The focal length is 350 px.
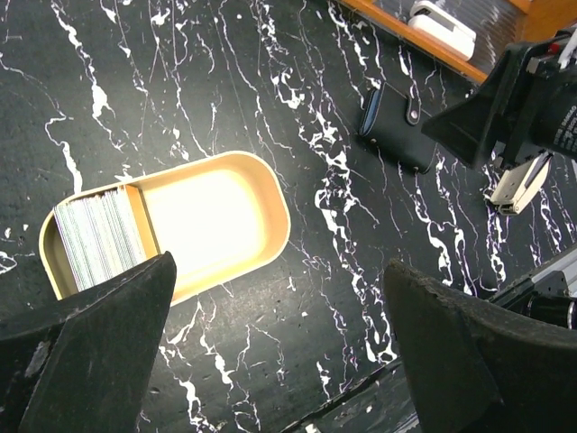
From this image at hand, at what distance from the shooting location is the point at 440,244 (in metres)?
0.461

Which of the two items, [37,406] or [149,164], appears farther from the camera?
[149,164]

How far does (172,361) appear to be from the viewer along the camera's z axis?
0.306m

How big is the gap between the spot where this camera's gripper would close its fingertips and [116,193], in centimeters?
15.5

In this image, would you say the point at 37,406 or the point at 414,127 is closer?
the point at 37,406

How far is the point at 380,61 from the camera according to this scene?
17.55 inches

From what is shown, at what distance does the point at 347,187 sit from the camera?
40.5 cm

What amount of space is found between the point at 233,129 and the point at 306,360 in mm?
246

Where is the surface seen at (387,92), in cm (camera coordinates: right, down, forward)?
(12.5, -15.0, 41.8)

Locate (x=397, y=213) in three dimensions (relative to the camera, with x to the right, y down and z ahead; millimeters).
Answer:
(141, -7, 433)

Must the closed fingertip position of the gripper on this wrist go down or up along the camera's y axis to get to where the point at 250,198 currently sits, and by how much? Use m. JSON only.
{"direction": "up", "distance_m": 0.038}

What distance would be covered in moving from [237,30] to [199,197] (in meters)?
0.181

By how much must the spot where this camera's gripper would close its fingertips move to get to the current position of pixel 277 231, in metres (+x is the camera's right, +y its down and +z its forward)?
(-0.003, -0.007, 0.184)

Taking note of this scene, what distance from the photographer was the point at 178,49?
33.4 centimetres

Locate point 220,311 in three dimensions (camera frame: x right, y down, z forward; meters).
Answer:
(-0.057, 0.086, 0.329)

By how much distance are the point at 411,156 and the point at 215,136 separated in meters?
0.238

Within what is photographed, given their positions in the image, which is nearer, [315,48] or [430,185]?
[315,48]

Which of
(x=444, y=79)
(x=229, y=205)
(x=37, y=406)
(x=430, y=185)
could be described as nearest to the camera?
(x=37, y=406)

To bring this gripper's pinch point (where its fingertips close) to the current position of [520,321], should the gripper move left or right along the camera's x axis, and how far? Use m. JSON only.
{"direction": "right", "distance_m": 0.057}

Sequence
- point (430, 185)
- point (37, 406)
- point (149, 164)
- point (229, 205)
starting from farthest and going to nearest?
point (430, 185), point (229, 205), point (149, 164), point (37, 406)

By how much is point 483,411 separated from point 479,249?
480 millimetres

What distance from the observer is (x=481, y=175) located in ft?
1.675

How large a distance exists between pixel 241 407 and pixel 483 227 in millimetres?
404

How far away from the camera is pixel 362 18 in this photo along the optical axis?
0.439 meters

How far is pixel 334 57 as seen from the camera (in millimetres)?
413

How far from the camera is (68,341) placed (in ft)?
0.251

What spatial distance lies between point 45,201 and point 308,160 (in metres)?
0.247
